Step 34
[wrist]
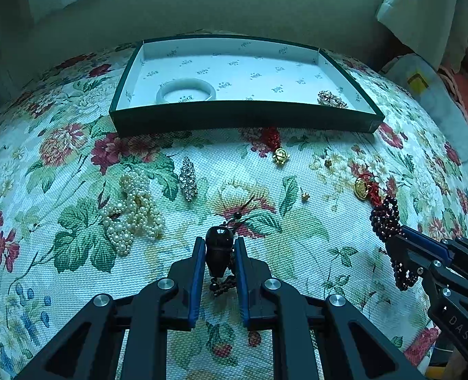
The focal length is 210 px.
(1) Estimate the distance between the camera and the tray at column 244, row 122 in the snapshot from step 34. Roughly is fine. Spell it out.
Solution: twenty centimetres
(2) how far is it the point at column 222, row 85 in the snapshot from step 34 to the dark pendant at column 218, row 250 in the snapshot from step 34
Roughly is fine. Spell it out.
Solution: twenty-two centimetres
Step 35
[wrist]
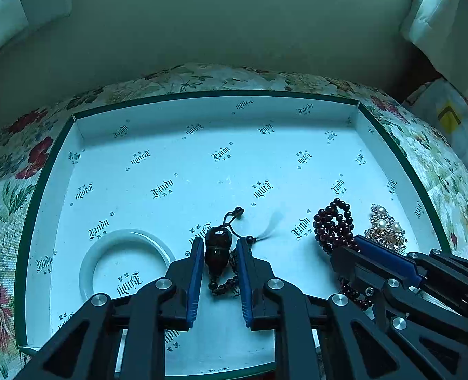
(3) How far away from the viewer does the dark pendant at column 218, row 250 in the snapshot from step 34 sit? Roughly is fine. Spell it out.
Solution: eleven centimetres
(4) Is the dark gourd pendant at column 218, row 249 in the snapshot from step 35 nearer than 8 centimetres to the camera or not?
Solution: no
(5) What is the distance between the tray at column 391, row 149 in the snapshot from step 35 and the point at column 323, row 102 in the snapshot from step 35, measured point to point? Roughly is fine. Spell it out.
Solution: nine centimetres
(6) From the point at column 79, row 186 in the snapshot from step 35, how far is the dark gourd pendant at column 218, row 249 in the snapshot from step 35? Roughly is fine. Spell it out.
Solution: thirteen centimetres
